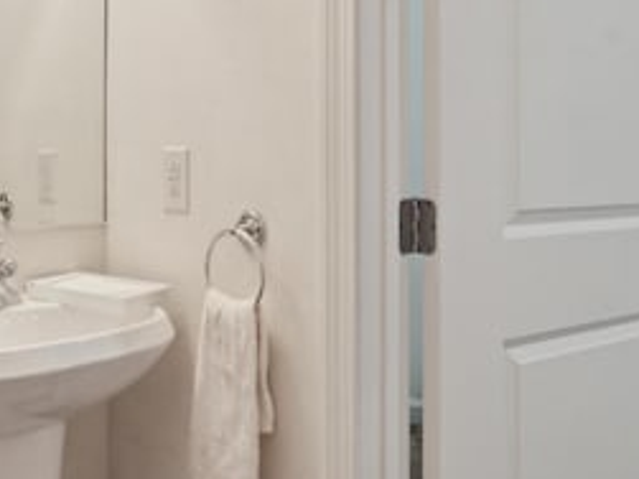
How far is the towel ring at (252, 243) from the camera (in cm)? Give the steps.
Opposite edges: (258, 213), (255, 305)
Physical size ≈ 16.5 cm
Size in the image = √((258 − 255)² + (305 − 213)²) = 92 px
Focal length ≈ 770 px
Depth = focal length × physical size / size in the image = 770 × 16.5 / 92 = 138.1 cm
